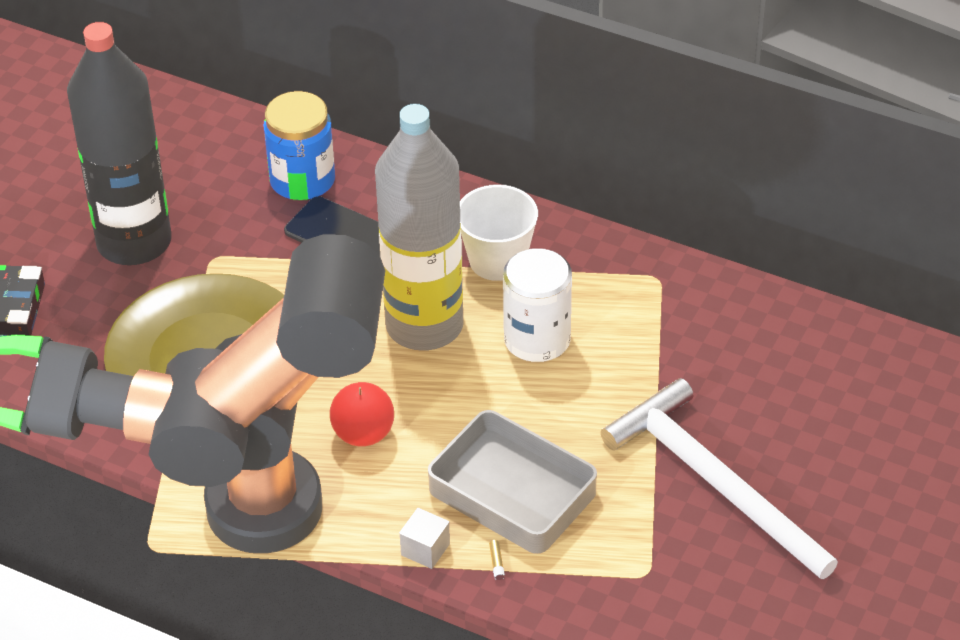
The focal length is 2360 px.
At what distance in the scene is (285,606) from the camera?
3478 mm

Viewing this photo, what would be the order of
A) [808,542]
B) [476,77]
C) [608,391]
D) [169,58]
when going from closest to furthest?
[808,542], [608,391], [476,77], [169,58]

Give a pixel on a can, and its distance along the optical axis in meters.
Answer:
(537, 305), 2.521 meters

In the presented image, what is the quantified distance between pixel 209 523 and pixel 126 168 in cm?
42.6

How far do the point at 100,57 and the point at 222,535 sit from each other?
53.0 cm

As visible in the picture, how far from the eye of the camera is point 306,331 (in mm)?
2177

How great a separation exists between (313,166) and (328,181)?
4.2cm

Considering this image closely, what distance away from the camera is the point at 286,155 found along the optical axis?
271.7cm

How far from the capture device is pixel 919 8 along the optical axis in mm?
3578

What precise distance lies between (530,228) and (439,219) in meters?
0.188

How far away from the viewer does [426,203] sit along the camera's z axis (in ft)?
8.017

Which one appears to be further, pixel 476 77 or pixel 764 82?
pixel 476 77

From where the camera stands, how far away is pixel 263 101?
122.79 inches

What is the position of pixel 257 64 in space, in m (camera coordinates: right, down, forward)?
(-0.290, -0.333, 3.074)

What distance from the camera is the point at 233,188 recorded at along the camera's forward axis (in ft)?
9.154

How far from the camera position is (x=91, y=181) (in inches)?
103.27

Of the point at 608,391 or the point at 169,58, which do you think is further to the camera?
the point at 169,58

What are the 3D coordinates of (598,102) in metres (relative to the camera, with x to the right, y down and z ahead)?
(0.142, -0.261, 2.833)
